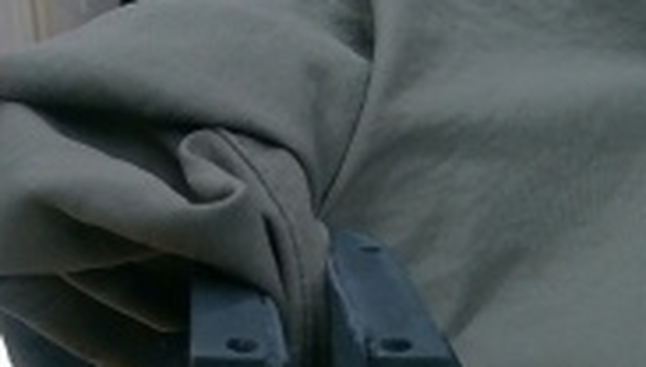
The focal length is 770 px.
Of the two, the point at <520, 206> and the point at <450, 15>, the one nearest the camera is the point at <520, 206>.
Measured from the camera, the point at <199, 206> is 94 millimetres away.
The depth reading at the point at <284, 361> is 80 millimetres.
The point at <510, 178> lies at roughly 162 millimetres from the camera.
